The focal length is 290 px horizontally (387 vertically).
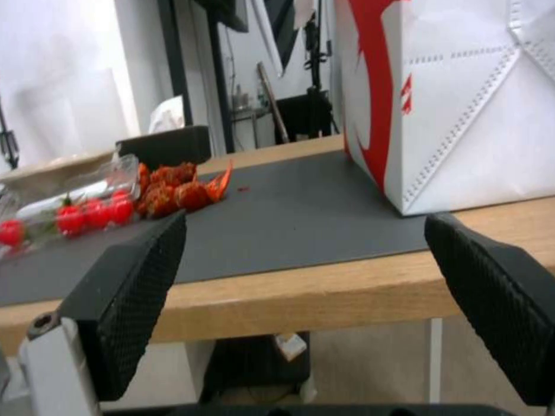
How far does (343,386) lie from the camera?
112.9cm

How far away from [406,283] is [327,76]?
8.256 feet

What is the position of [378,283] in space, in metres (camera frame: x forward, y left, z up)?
(0.172, -0.061, -0.034)

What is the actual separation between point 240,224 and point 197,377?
100.6 cm

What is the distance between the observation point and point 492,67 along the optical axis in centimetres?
21.6

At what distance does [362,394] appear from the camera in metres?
1.086

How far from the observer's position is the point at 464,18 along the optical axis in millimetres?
210

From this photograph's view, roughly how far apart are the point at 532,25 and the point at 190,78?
1070 mm

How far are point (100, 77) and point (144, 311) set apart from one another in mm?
896

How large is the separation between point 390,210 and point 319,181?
0.146 metres

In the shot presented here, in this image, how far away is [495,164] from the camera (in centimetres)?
22.5

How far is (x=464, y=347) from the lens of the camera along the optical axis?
1147mm

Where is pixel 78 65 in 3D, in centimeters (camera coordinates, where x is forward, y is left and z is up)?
(85.4, 59.5, 32.0)

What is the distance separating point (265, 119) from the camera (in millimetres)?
2330

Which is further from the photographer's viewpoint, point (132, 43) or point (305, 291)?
point (132, 43)

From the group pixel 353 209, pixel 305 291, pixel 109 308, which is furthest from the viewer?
pixel 353 209

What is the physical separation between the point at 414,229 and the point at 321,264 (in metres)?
0.077

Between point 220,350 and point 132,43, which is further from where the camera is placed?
point 220,350

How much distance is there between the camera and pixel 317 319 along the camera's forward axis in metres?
0.179

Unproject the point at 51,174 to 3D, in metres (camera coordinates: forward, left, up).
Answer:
(0.513, 0.406, 0.045)

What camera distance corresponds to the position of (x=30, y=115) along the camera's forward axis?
905 millimetres

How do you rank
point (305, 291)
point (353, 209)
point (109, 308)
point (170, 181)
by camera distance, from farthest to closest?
point (170, 181) > point (353, 209) > point (305, 291) > point (109, 308)

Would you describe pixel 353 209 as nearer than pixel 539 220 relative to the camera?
No
